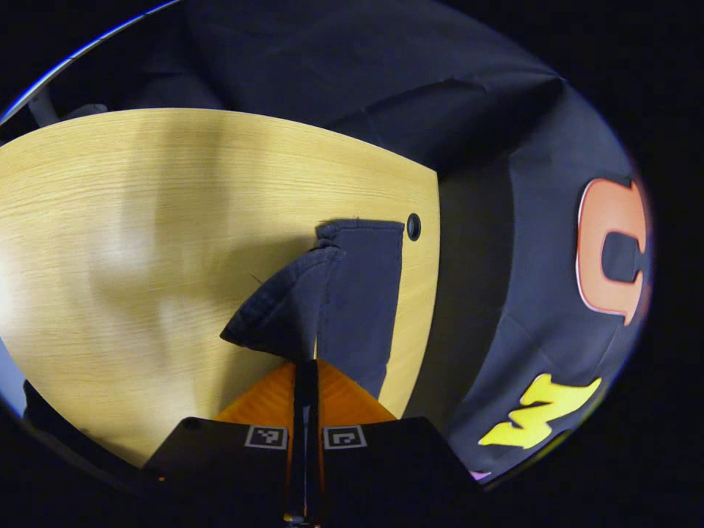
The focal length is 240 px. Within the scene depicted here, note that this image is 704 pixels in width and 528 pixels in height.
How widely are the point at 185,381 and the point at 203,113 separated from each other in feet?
1.12

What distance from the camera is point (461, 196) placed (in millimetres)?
484

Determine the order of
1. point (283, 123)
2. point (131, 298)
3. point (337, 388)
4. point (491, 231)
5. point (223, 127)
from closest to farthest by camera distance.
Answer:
1. point (337, 388)
2. point (131, 298)
3. point (223, 127)
4. point (283, 123)
5. point (491, 231)

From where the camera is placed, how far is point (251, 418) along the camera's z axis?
2.76 inches

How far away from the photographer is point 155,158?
139 mm

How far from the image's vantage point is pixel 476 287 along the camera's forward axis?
0.48 m

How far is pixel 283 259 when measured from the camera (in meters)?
0.26

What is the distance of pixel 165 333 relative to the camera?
169mm

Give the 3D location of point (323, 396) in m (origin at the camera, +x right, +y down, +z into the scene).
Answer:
(-0.011, 0.073, 0.096)

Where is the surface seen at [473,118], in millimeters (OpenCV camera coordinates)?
(289, -357, 371)

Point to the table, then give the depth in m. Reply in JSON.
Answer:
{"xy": [137, 243], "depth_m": 0.143}

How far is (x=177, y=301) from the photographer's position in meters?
0.18

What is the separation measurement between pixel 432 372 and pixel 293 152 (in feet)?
2.27

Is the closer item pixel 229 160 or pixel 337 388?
pixel 337 388

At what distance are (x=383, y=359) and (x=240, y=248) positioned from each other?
1.278 ft

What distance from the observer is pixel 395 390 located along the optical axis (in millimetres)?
561

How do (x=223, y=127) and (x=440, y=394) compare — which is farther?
(x=440, y=394)

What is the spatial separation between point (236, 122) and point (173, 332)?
0.872ft
